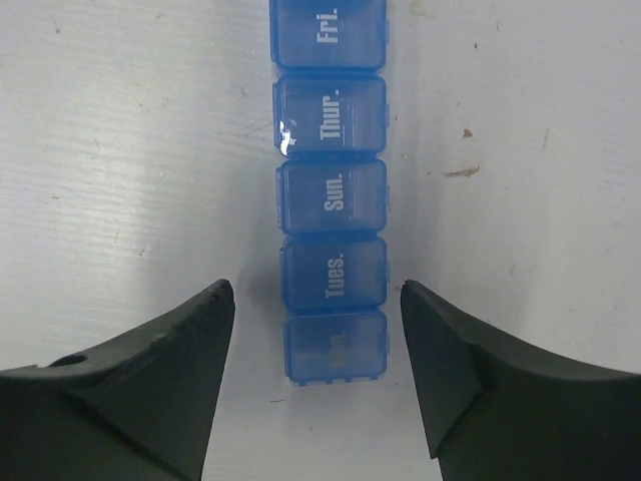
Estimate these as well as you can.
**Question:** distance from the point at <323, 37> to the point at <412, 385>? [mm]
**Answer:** 149 mm

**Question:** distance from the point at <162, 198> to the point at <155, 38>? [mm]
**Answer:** 60 mm

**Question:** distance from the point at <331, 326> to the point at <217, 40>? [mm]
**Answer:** 116 mm

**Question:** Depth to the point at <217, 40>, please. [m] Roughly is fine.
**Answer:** 0.15 m

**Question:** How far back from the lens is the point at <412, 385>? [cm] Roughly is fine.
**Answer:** 18 cm

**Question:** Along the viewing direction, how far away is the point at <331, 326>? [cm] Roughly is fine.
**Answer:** 14 cm

